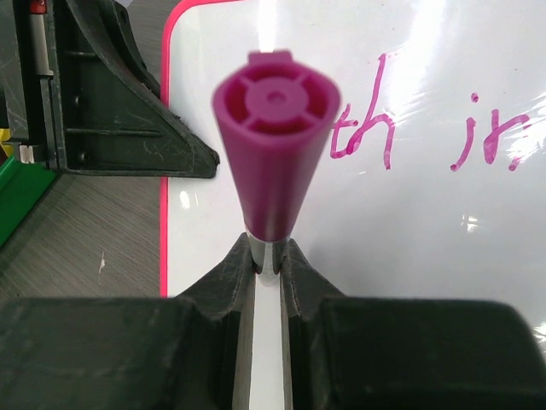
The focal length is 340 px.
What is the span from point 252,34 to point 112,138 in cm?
9.6

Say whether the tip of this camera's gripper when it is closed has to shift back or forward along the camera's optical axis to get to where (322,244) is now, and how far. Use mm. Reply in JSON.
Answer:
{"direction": "forward", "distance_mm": 26}

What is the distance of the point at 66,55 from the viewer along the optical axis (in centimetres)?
16.8

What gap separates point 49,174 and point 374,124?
0.43 meters

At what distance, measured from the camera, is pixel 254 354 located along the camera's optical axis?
0.639ft

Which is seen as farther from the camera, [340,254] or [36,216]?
[36,216]

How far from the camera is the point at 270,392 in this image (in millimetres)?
196

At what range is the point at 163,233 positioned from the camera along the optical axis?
21.9cm

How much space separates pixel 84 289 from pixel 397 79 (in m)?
0.35

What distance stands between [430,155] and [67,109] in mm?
182

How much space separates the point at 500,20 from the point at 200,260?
191 mm

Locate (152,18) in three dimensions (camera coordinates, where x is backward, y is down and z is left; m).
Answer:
(-0.531, -0.298, 0.196)

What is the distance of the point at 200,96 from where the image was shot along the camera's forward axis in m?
0.19

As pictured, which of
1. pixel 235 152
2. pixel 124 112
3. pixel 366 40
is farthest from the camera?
pixel 124 112

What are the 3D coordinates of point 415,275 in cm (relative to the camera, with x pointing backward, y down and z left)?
(-15.5, 3.3, -6.6)

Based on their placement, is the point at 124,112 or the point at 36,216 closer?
the point at 124,112

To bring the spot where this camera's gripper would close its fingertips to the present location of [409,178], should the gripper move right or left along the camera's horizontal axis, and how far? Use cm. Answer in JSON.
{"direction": "right", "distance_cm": 6.5}

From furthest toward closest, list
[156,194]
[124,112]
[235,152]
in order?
[156,194] → [124,112] → [235,152]

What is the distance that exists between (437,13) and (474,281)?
0.381 ft

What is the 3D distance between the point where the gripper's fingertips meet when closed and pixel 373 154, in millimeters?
67

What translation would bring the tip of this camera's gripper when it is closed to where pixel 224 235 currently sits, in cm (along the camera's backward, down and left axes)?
(-5.0, 0.0, 2.7)

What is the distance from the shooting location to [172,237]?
216 mm

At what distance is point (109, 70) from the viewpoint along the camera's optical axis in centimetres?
17.6

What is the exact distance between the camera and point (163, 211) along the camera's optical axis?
0.22 metres

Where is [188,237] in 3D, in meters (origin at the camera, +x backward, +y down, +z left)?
(-0.212, 0.021, 0.055)

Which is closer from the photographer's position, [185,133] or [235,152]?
[235,152]

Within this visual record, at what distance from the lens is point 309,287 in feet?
0.29
